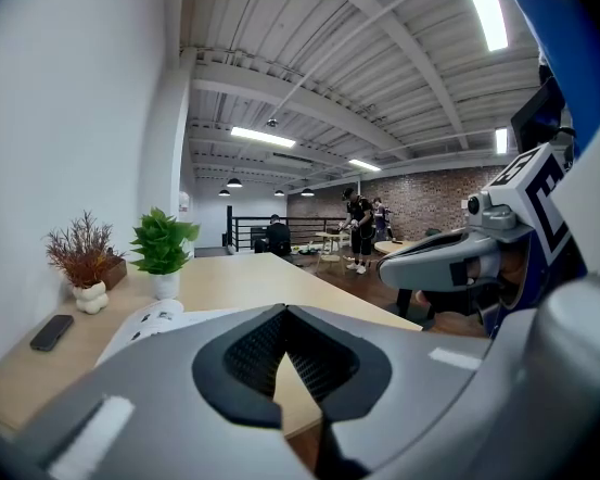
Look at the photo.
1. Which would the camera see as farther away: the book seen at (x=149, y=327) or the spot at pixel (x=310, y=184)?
The spot at pixel (x=310, y=184) lies farther out.
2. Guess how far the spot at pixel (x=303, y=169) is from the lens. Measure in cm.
Depth: 501.2 centimeters.
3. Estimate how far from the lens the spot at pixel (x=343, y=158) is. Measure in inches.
That's 180.7 inches.
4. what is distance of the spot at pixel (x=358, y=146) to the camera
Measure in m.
3.733 meters, roughly.
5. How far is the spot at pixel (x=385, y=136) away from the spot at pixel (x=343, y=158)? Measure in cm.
Around 180.7 centimeters.
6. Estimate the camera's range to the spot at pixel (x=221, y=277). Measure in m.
The depth is 0.649 meters.
